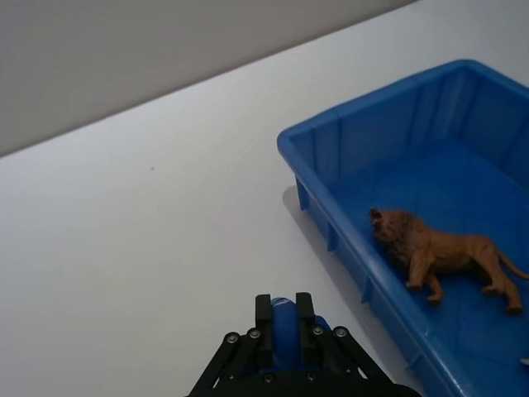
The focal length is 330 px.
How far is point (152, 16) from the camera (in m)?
0.384
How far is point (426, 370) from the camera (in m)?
0.165
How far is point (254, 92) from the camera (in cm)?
41.3
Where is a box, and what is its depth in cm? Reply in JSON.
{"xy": [363, 100], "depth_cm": 24.5}
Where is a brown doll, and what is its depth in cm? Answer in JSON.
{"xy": [443, 252], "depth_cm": 20.2}
